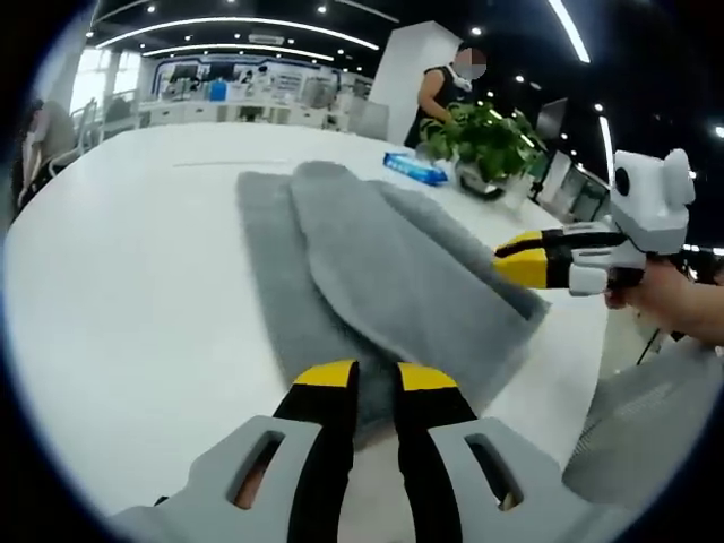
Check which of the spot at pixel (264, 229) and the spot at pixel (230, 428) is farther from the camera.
As for the spot at pixel (264, 229) and the spot at pixel (230, 428), the farther away is the spot at pixel (264, 229).
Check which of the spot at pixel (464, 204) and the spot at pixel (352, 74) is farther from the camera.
As for the spot at pixel (464, 204) and the spot at pixel (352, 74), the farther away is the spot at pixel (352, 74).
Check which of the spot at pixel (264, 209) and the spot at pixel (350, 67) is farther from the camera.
As for the spot at pixel (264, 209) and the spot at pixel (350, 67), the farther away is the spot at pixel (350, 67).
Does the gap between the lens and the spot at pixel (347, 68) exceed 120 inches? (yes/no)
yes
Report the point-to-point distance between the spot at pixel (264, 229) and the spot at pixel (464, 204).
From the spot at pixel (264, 229) to the spot at pixel (464, 204) it is 18.7 inches.
